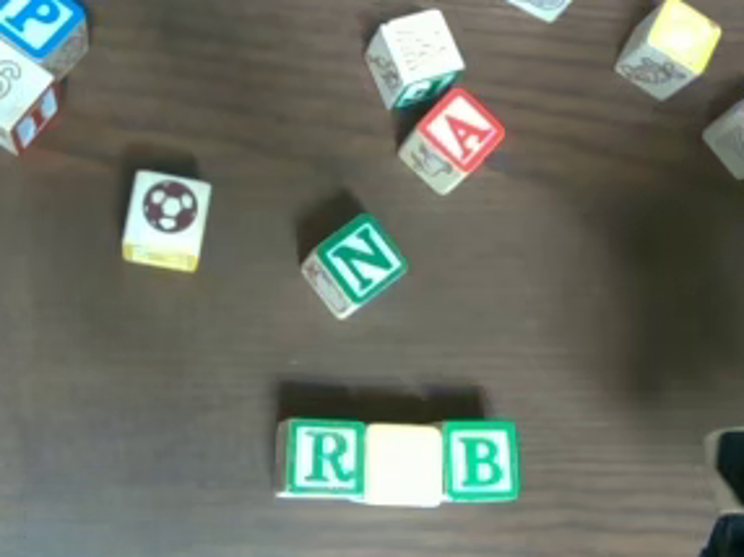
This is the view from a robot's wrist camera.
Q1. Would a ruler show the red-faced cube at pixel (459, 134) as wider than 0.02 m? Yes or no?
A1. yes

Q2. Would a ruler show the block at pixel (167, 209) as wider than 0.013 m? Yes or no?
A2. yes

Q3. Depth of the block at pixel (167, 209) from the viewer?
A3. ~0.328 m

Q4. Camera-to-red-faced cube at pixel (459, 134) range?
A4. ~0.357 m

